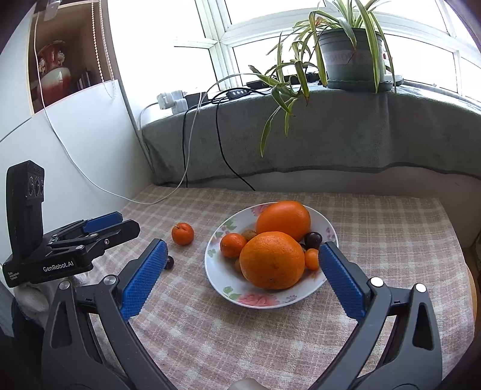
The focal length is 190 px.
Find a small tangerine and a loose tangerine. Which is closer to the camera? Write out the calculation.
Small tangerine: at (232, 244), depth ≈ 23.5 cm
Loose tangerine: at (182, 234), depth ≈ 30.2 cm
Depths: 23.5 < 30.2
Closer: small tangerine
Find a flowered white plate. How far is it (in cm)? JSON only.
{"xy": [258, 298], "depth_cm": 18.0}
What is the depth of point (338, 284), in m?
0.074
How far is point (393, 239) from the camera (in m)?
0.203
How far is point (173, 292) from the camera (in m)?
0.227
